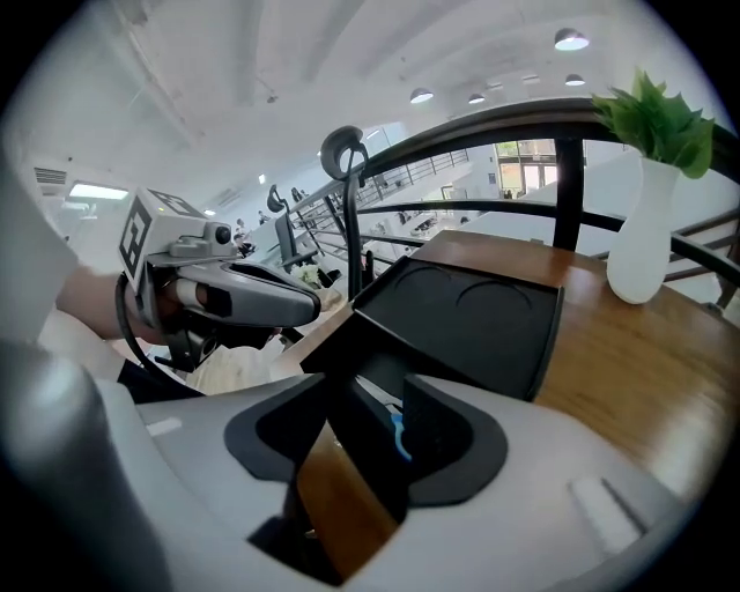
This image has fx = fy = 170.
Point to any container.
463,319
